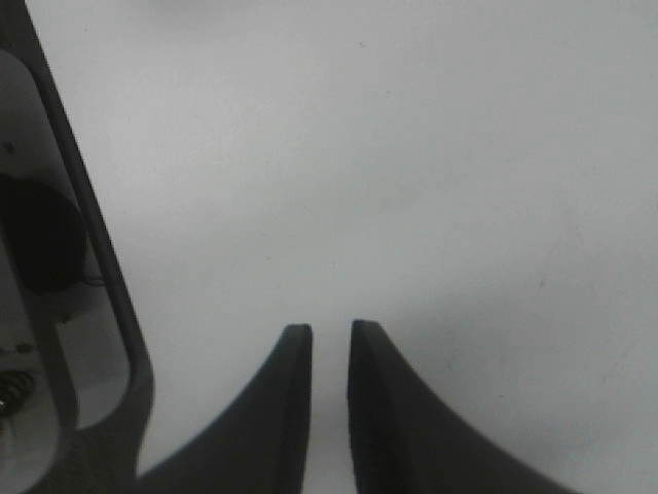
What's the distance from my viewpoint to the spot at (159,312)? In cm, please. About 25.5 centimetres
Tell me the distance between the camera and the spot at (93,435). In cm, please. About 25.2 centimetres
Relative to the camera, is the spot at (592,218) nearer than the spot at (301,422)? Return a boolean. False
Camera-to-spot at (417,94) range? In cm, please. About 26.2 centimetres
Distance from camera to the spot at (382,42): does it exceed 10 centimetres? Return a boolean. True
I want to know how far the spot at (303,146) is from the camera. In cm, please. About 25.9 centimetres
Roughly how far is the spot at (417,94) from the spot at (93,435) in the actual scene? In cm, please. About 23.3 centimetres
